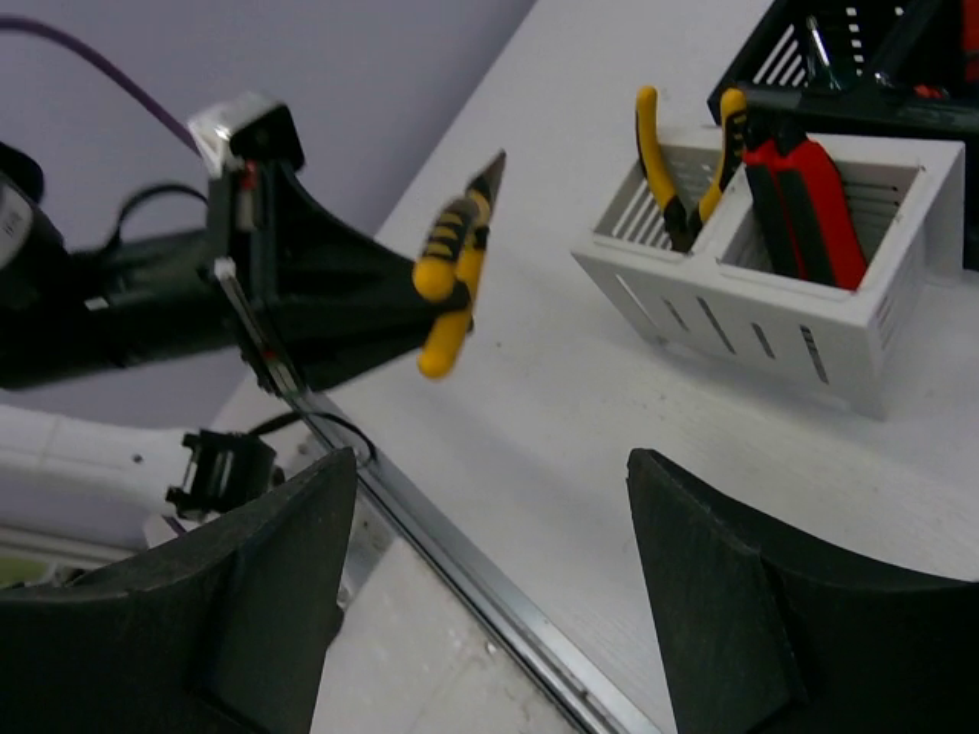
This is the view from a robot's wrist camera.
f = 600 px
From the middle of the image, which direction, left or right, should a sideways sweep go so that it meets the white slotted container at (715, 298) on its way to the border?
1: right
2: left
1: right
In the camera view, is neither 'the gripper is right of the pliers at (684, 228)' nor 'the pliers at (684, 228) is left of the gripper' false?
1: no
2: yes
1: no
